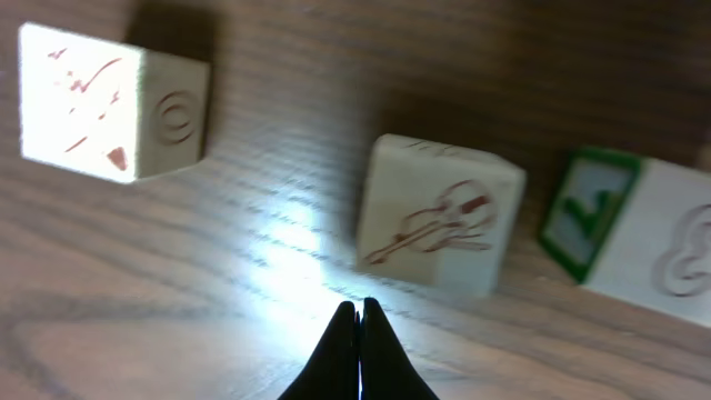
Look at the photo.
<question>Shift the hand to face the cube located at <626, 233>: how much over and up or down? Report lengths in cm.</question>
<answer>Right by 5.5 cm, up by 3.5 cm.</answer>
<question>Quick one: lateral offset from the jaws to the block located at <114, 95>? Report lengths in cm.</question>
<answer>Left by 5.3 cm.</answer>
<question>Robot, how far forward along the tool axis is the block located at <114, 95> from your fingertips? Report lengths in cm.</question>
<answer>1.0 cm.</answer>
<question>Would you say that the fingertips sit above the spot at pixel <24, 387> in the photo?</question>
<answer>Yes.</answer>
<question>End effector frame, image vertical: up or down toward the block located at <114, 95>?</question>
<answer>Up.</answer>
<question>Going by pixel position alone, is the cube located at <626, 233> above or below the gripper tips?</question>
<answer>Above.</answer>
